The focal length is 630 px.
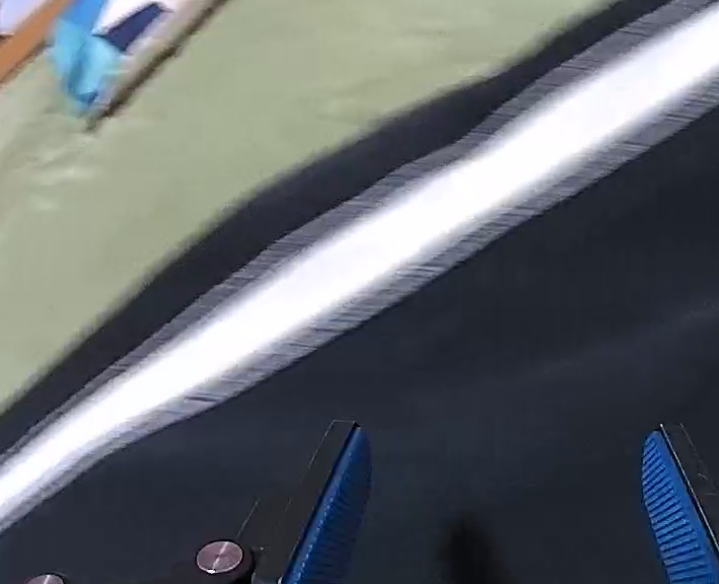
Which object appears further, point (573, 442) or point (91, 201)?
point (91, 201)

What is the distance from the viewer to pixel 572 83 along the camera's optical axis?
9.22 inches

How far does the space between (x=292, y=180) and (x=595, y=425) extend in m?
0.184

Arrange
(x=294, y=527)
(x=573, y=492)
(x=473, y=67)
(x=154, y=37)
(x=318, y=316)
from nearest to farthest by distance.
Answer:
(x=294, y=527), (x=573, y=492), (x=318, y=316), (x=473, y=67), (x=154, y=37)

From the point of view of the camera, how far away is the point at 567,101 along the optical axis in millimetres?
233

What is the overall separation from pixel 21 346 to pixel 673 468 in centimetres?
47.9

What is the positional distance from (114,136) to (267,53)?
0.628ft

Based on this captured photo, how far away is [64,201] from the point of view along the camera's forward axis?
56.4 centimetres

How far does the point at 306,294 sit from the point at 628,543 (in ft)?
0.516

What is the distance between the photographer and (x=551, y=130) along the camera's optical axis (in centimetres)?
23.2

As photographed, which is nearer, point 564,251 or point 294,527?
point 294,527

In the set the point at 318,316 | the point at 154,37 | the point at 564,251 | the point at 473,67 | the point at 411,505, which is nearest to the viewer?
the point at 411,505

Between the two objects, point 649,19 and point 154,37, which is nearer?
point 649,19

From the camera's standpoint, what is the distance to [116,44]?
61.2 cm

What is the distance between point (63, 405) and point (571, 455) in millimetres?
271

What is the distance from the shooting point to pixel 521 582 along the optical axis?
0.521 feet

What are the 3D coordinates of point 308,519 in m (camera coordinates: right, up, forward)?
(-0.009, -0.035, 0.093)

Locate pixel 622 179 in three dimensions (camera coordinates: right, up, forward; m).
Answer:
(0.095, 0.042, 0.213)

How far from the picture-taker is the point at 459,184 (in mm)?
244

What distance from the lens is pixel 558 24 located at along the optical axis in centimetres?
33.9

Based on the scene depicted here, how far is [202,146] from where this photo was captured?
1.522 feet

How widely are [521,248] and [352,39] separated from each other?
11.59 inches

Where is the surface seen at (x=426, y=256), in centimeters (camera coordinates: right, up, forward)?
(2.5, 1.4, 23.8)
